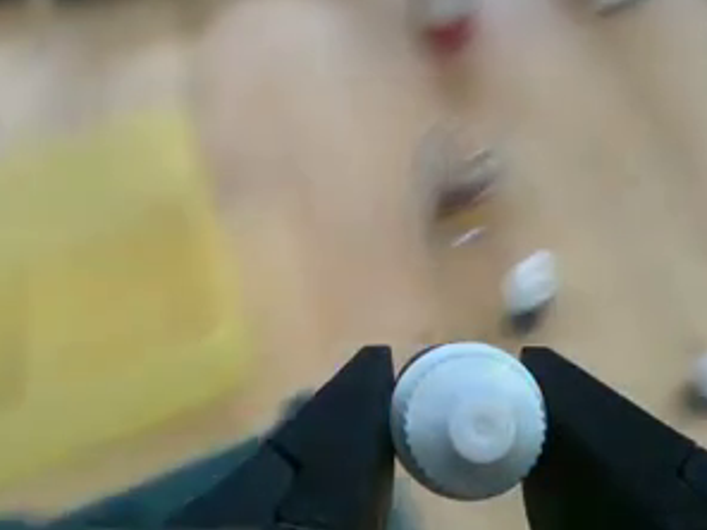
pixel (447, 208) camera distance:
37.1 centimeters.
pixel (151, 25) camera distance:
48.2 centimeters.
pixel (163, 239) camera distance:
39.8 centimeters.
